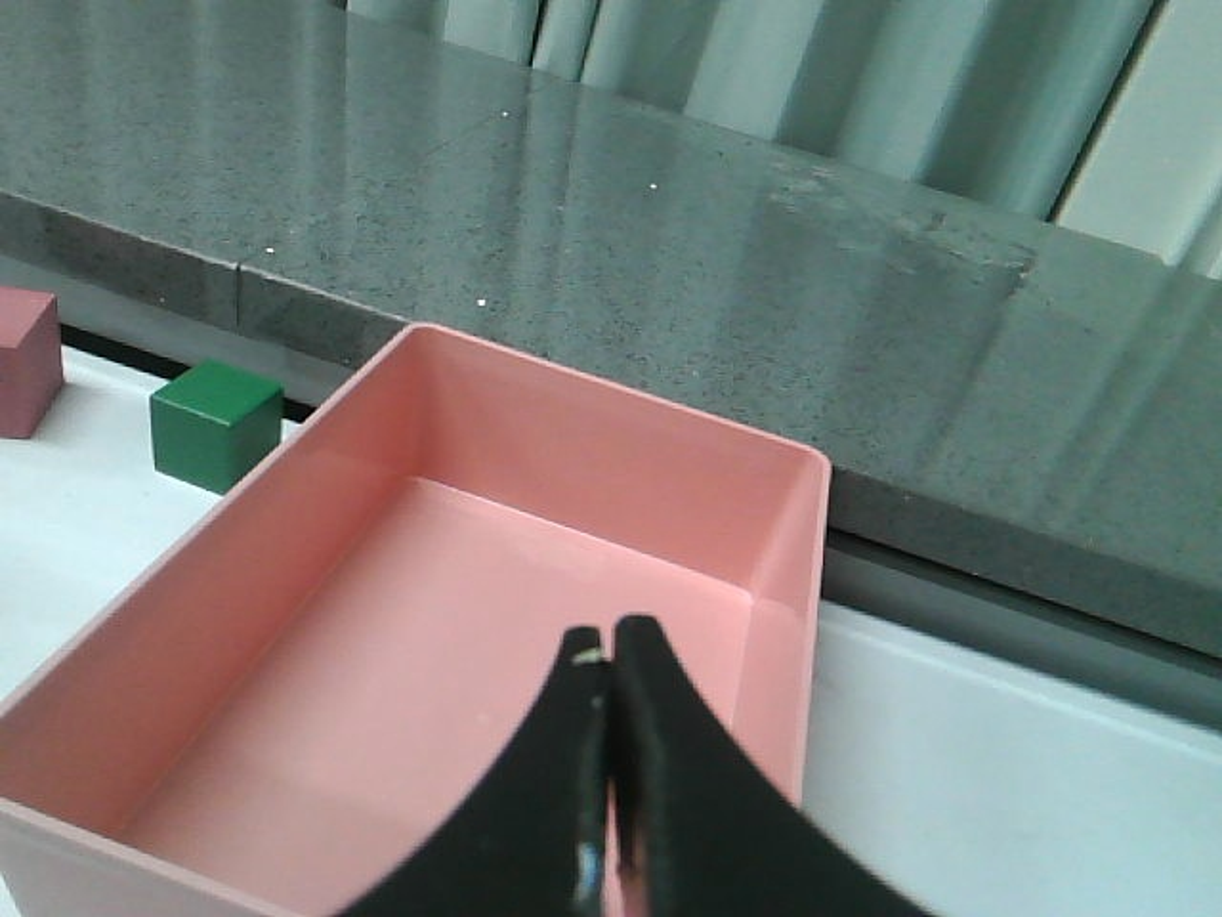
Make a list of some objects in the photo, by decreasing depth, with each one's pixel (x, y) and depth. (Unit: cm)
1. red block: [31, 373], 51.0 cm
2. green block: [212, 423], 49.2 cm
3. pink plastic bin: [291, 700], 40.8 cm

